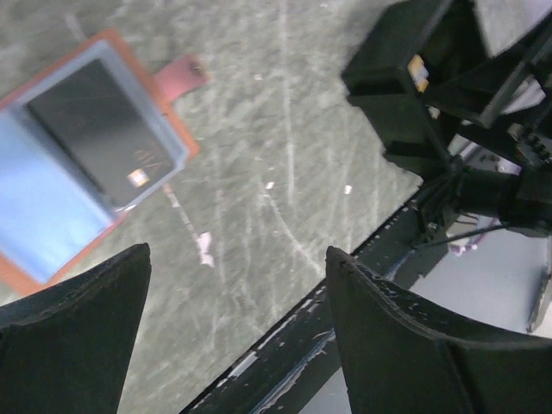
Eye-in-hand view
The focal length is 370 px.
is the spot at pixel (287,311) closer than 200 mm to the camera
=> No
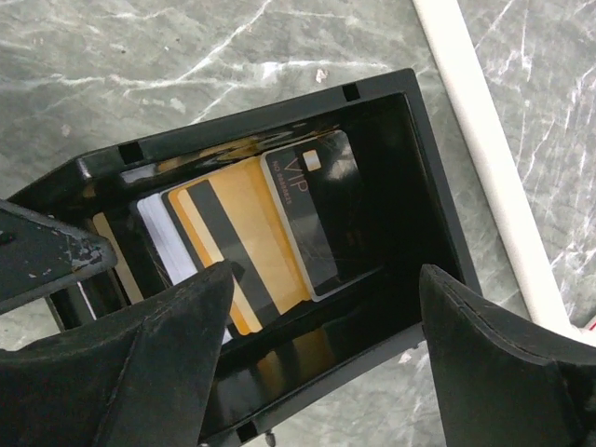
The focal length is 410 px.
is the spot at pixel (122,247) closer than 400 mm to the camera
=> Yes
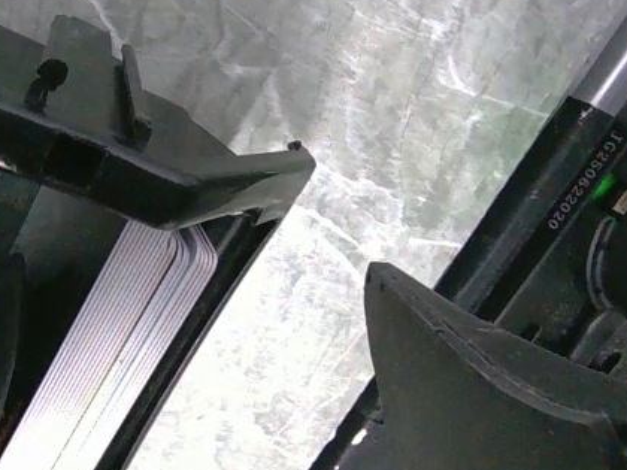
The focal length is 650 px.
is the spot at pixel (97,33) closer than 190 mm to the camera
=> Yes
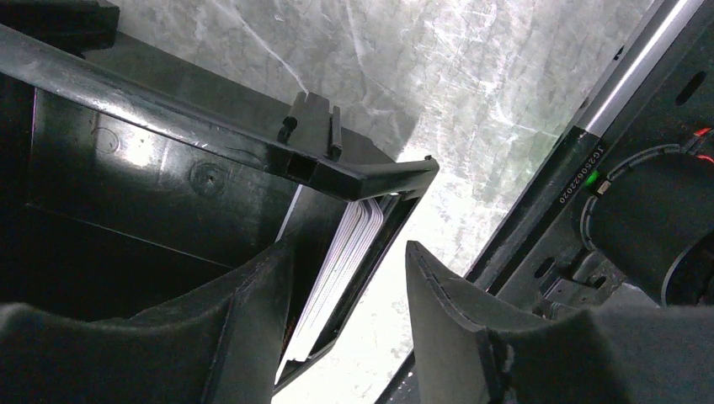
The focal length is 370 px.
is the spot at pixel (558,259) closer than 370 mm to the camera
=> Yes
